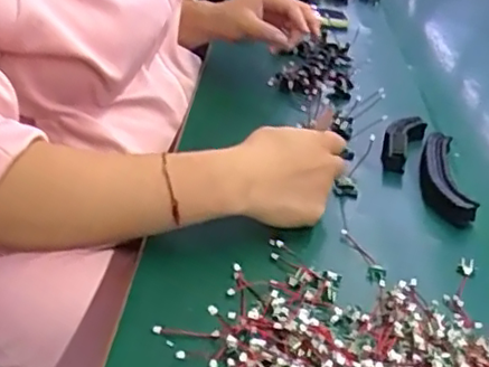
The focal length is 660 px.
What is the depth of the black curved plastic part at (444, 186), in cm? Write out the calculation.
Edges: (427, 136), (465, 228)
Physical size ~ 10.2 cm
Apparent size = sqrt((465 - 427)**2 + (228 - 136)**2) = 100 px
Depth = focal length * physical size / apparent size = 660 * 10.2 / 100 = 67.3 cm
